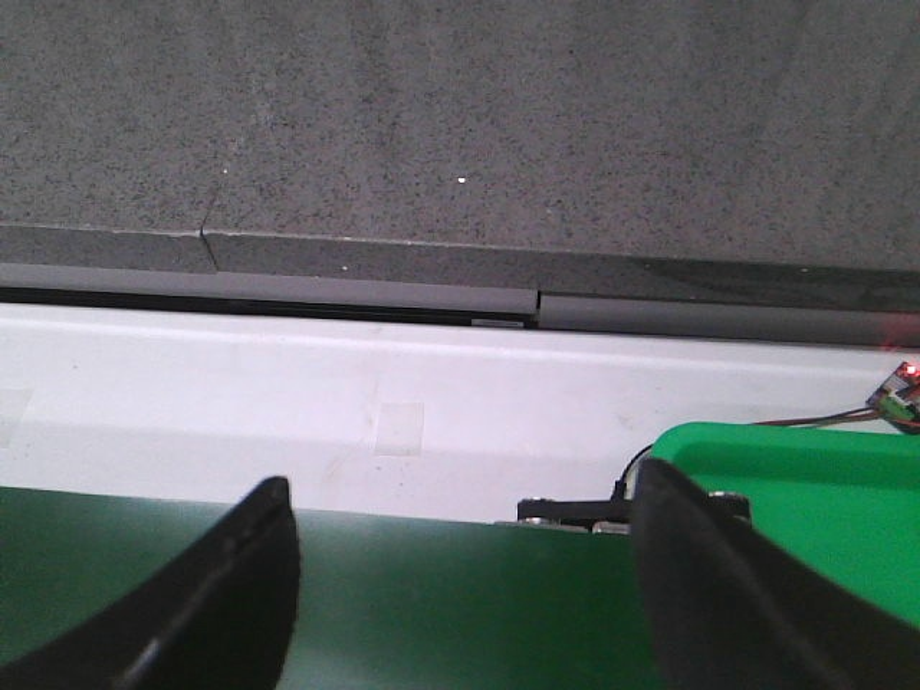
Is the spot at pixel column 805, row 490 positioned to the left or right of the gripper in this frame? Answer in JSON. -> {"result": "right"}
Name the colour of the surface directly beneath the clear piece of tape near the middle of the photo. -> White.
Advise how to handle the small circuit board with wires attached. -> Gently, without pulling its wires.
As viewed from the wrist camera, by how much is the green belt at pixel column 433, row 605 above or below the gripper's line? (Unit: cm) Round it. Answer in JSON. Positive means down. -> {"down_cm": 18}
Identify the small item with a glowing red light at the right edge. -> It is a small electronic circuit board with wires attached.
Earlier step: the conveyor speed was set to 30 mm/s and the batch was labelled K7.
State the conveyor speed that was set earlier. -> 30 mm/s
